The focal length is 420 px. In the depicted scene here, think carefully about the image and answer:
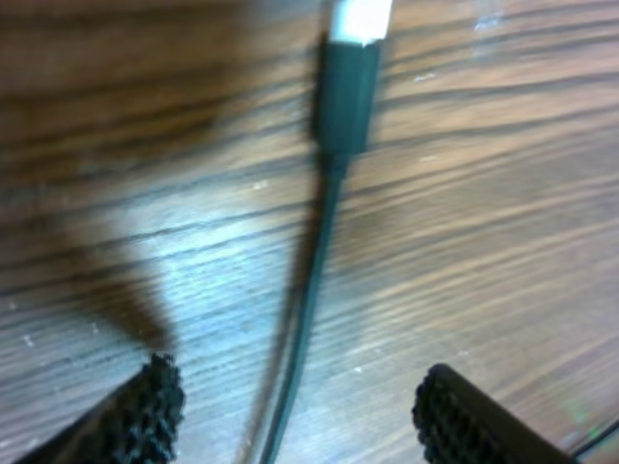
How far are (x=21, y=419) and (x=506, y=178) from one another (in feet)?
0.452

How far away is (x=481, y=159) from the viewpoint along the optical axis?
10.8 cm

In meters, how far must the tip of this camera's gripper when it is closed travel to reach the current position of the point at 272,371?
0.030

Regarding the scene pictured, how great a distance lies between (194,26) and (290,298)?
67mm

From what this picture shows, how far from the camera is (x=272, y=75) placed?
0.078m

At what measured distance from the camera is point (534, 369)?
0.184 meters

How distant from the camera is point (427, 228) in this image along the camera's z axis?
11.4cm

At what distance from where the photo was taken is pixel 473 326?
14.8 cm

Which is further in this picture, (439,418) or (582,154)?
(582,154)

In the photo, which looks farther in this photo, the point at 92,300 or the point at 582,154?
the point at 582,154

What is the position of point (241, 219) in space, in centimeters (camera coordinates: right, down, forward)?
(-1.5, -0.3, 9.2)

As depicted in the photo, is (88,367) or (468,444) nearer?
(468,444)

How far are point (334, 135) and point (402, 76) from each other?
2.0 centimetres

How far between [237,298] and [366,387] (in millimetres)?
67

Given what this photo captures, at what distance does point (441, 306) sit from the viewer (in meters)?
0.135

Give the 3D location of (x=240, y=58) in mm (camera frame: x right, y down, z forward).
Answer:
(-12, -31, 74)

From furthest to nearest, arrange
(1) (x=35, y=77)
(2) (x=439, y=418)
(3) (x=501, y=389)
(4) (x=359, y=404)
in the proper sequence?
(3) (x=501, y=389)
(4) (x=359, y=404)
(2) (x=439, y=418)
(1) (x=35, y=77)

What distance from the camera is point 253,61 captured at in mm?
75

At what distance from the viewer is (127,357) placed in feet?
0.329

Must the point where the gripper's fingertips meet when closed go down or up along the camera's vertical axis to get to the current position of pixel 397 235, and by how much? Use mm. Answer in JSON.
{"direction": "up", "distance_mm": 34}

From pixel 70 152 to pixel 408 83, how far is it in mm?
67

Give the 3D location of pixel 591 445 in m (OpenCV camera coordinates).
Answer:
(0.186, 0.141, 0.273)

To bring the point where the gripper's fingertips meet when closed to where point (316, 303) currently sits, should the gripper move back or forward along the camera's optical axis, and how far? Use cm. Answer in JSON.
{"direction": "forward", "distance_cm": 1.8}

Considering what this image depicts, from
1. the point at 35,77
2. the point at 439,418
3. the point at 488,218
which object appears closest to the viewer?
the point at 35,77

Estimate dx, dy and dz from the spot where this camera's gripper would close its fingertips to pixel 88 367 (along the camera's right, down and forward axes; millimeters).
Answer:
(-52, -2, 3)

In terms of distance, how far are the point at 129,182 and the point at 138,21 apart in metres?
0.028

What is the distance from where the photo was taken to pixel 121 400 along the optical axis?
7.2 cm
